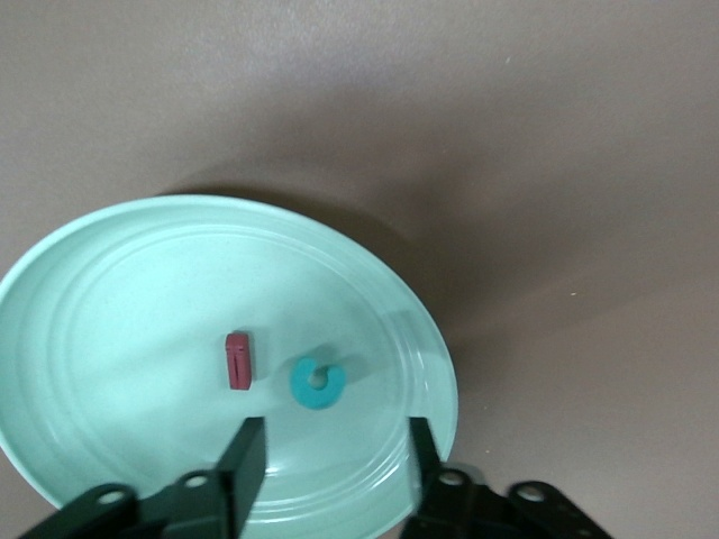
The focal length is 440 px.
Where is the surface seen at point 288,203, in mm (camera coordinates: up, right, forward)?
(28, -30, 174)

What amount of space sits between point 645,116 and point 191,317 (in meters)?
0.200

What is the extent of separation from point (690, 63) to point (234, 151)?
0.564 feet

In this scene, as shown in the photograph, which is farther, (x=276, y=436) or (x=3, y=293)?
(x=276, y=436)

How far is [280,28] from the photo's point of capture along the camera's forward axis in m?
0.150

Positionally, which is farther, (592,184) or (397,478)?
(397,478)

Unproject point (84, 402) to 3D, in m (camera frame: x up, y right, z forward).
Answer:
(-0.059, -0.128, 0.199)

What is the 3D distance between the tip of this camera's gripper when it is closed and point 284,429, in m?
0.058

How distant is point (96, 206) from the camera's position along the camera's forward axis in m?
0.173

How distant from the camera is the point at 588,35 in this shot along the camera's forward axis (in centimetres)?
15.4

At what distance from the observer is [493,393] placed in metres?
0.215

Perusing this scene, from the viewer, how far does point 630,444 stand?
23.1 centimetres

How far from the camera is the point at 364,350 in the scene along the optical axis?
0.640ft

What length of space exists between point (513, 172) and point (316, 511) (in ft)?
0.632

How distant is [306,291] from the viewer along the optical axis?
18.3 centimetres

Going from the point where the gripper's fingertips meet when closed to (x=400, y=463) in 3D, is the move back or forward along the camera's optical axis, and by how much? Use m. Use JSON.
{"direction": "forward", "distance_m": 0.047}

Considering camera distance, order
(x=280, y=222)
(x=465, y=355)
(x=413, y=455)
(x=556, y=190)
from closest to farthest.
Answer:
(x=413, y=455) → (x=280, y=222) → (x=556, y=190) → (x=465, y=355)

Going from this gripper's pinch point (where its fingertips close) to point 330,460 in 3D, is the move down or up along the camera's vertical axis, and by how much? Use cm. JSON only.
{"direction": "down", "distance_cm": 3.3}

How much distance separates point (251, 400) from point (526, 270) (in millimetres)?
140

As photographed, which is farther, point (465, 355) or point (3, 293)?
point (465, 355)

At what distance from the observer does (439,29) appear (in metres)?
0.152

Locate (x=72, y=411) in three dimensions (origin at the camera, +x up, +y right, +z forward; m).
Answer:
(-0.063, -0.133, 0.198)

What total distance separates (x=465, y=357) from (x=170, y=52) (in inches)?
6.86

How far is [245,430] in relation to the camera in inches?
5.72

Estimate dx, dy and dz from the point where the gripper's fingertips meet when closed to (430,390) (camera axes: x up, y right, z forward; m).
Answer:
(0.012, 0.040, 0.026)

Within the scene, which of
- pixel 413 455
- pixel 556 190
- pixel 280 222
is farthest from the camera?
pixel 556 190

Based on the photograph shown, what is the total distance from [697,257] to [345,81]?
16.8 cm
